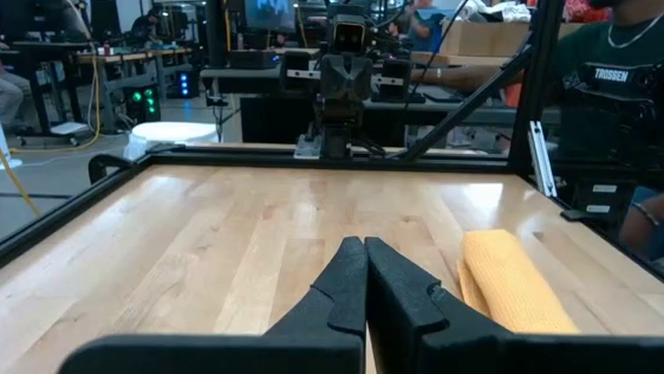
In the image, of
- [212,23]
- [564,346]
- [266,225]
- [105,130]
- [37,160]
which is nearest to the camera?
[564,346]

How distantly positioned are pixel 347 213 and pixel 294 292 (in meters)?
0.220

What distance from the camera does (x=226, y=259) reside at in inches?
18.49

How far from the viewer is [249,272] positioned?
446 millimetres

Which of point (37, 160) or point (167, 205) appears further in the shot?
point (37, 160)

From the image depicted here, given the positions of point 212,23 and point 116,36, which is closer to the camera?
point 212,23

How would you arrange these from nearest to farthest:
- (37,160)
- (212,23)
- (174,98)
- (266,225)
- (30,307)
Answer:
(30,307)
(266,225)
(212,23)
(37,160)
(174,98)

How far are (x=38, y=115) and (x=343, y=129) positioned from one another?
13.308 ft

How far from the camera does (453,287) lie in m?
0.427

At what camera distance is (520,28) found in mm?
2114

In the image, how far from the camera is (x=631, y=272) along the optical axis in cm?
46.3

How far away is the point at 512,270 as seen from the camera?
0.383m

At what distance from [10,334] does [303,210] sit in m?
0.381

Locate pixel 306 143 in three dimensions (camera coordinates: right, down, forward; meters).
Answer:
(-0.058, -0.097, 0.871)

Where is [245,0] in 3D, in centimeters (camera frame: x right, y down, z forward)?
(-26.5, -56.7, 117.3)

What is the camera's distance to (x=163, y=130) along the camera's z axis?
1825mm

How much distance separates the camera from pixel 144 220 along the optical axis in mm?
564

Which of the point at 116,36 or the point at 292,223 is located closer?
the point at 292,223

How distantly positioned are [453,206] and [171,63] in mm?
4711

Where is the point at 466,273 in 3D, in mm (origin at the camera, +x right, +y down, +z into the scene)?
(154, 100, 437)

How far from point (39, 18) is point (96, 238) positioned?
404.3cm

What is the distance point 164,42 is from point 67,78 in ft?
3.698

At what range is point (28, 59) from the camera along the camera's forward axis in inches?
133.18
